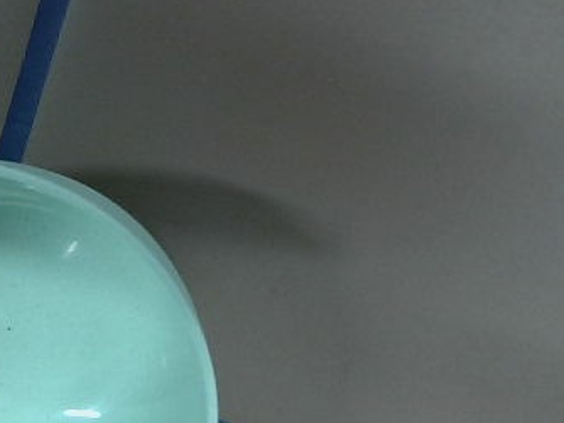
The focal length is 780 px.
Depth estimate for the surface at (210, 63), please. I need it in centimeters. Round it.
27
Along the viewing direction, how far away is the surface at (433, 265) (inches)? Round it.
11
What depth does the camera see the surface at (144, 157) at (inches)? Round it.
11
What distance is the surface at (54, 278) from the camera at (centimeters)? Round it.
28
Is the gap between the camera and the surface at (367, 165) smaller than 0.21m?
nope
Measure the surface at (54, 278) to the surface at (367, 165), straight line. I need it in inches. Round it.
5
